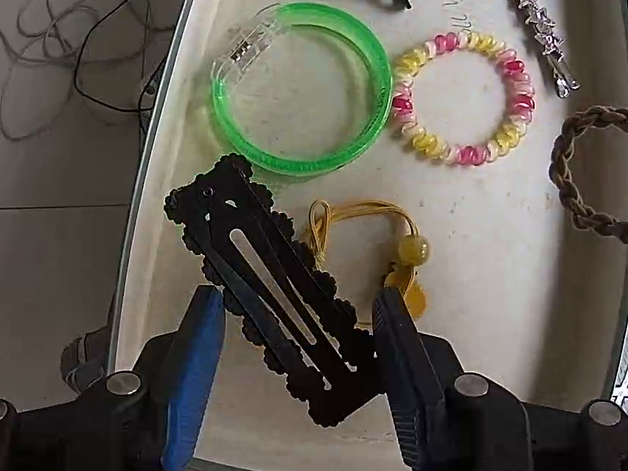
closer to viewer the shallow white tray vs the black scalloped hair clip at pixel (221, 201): the black scalloped hair clip
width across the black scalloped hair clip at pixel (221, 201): 25 mm
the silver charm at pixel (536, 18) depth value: 206 mm
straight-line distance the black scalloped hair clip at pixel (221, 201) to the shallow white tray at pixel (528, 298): 154 mm
